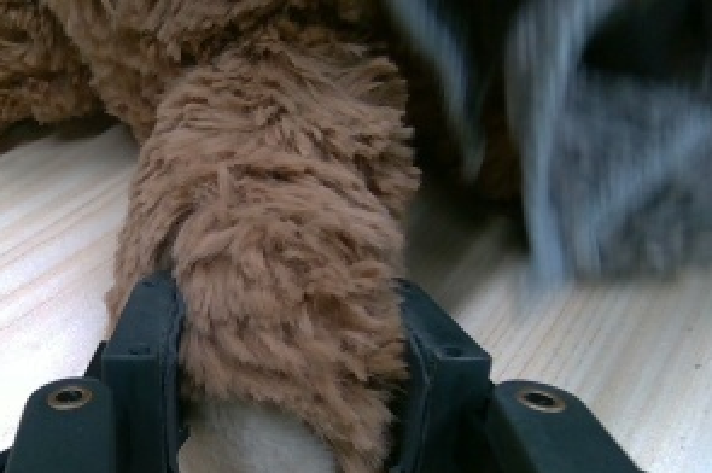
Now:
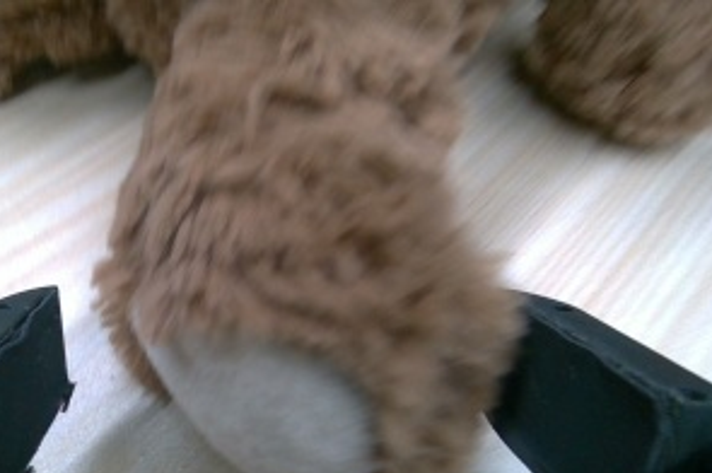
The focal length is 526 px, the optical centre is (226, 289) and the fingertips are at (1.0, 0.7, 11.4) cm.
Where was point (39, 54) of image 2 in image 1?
[25, 116]
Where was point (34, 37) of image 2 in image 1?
[22, 101]
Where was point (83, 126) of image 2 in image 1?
[66, 180]
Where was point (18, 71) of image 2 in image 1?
[3, 129]
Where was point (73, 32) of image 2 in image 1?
[59, 98]
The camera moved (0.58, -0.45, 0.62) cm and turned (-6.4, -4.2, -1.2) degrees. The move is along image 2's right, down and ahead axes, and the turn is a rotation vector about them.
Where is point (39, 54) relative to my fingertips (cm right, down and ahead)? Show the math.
Same point in image 1: (25, 116)
Lens distortion: small
With the camera's turn undone = (25, 116) rotated by (6.4, 4.2, 1.2) degrees = (65, 50)
Shift in x = 65 − 39 = 26 px
Pixels from centre = 65 − 226 = -161 px
Depth = (focal length × move right − pixels from centre × move ahead) / shift = (526 × 0.58 − (-161) × 0.62) / 26 = (305.08 − (-99.82)) / 26 = 404.9 / 26 = 15.6 cm
Right of the camera = (x − centre x) × depth / focal length = (39 − 226) × 15.6 / 526 = -5.5 cm
Down from the camera = (y − centre y) × depth / focal length = (54 − 289) × 15.6 / 526 = -7.0 cm
Offset = (right, down, depth) − fingertips = (-5.5, -7.0, 15.6) − (1.0, 0.7, 11.4) = (-6.5, -7.7, 4.2) cm
Between the fingers? no
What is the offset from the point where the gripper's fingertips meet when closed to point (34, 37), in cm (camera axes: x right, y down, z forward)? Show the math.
Same point in image 1: (22, 101)
Lens distortion: small
With the camera's turn undone = (22, 101) rotated by (6.4, 4.2, 1.2) degrees = (61, 34)
Shift in x = 61 − 34 = 27 px
Pixels from centre = 61 − 226 = -165 px
Depth = (focal length × move right − pixels from centre × move ahead) / shift = (526 × 0.58 − (-165) × 0.62) / 27 = (305.08 − (-102.3)) / 27 = 407.38 / 27 = 15.1 cm
Right of the camera = (x − centre x) × depth / focal length = (34 − 226) × 15.1 / 526 = -5.5 cm
Down from the camera = (y − centre y) × depth / focal length = (37 − 289) × 15.1 / 526 = -7.2 cm
Offset = (right, down, depth) − fingertips = (-5.5, -7.2, 15.1) − (1.0, 0.7, 11.4) = (-6.5, -7.9, 3.7) cm
Between the fingers? no
